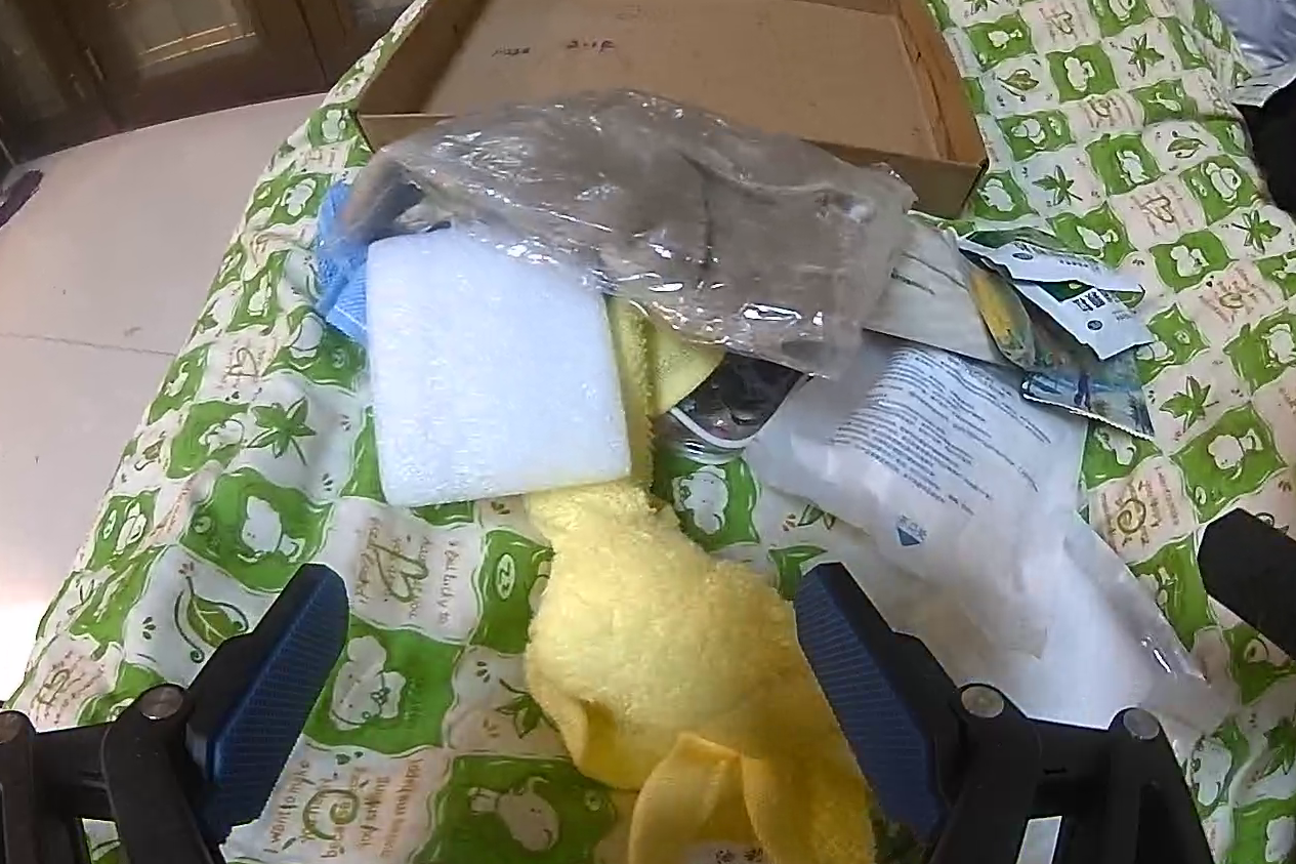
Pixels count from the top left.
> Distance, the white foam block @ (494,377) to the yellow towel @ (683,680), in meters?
I get 0.092 m.
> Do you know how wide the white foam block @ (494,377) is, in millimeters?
Looks like 69 mm.
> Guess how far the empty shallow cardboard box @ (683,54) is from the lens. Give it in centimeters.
Maybe 31.6 cm.
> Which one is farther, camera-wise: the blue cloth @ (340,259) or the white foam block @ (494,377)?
The blue cloth lies farther out.
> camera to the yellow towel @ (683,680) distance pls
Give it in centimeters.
Close to 13.7 cm.
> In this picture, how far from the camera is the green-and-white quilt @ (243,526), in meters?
About 0.173 m from the camera.
